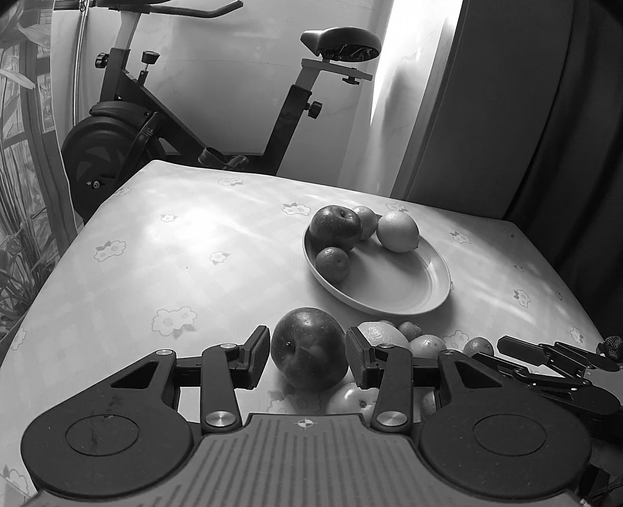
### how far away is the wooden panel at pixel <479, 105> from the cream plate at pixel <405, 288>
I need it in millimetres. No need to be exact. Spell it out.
four hundred twenty-nine millimetres

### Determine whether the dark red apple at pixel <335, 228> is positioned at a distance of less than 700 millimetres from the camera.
yes

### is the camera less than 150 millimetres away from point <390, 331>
no

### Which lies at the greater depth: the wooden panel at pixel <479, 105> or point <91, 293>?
the wooden panel at pixel <479, 105>

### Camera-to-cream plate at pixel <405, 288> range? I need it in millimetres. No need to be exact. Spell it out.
three hundred forty-seven millimetres

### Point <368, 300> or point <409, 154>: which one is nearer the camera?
point <368, 300>

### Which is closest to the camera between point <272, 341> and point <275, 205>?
point <272, 341>

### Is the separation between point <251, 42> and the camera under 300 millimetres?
no

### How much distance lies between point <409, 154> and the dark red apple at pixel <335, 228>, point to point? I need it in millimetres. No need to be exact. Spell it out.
three hundred sixty-four millimetres

